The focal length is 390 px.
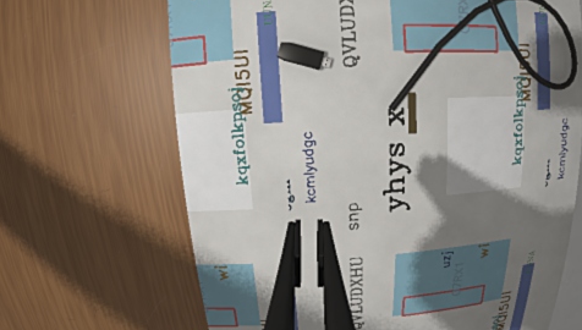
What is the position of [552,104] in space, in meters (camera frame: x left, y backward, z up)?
(-0.245, -0.303, 0.054)

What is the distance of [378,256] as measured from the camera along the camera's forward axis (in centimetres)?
33.9

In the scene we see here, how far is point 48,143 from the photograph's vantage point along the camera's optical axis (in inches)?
12.66

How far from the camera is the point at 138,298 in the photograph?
1.171 ft

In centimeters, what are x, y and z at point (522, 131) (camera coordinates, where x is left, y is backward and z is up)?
(-21.2, -30.9, 2.9)

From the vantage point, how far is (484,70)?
0.977 feet

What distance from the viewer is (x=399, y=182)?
1.057ft

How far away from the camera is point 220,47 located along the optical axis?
0.980 ft

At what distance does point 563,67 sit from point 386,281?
0.265 meters

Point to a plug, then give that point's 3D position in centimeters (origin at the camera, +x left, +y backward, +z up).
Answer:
(302, 55), at (-0.9, -29.1, 8.5)

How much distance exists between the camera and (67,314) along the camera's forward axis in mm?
367

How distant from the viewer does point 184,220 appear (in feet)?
1.099
